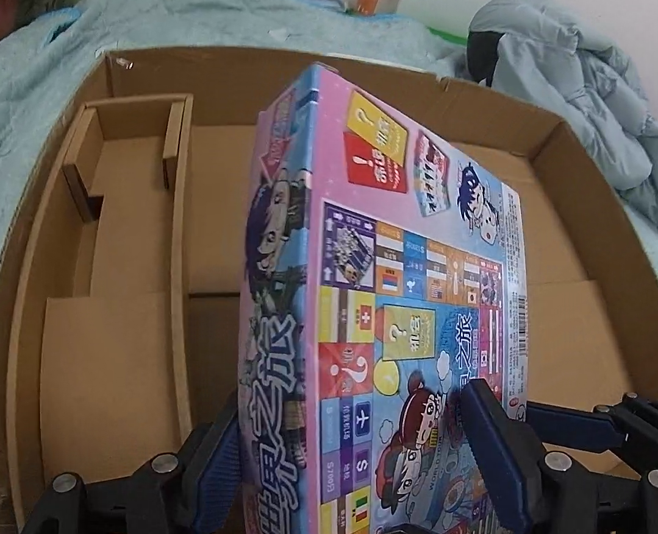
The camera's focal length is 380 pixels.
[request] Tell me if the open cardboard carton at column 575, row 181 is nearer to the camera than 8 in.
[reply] nope
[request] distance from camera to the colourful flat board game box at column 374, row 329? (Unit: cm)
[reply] It's about 9.3 cm away.
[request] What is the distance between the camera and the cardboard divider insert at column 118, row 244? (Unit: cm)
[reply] It's about 18.0 cm away.
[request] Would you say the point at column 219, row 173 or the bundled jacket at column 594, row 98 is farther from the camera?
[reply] The bundled jacket at column 594, row 98 is the more distant one.
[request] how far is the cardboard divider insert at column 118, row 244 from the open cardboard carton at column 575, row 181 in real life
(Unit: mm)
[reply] 401 mm or so.
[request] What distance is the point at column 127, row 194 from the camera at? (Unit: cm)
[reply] The depth is 19.9 cm.
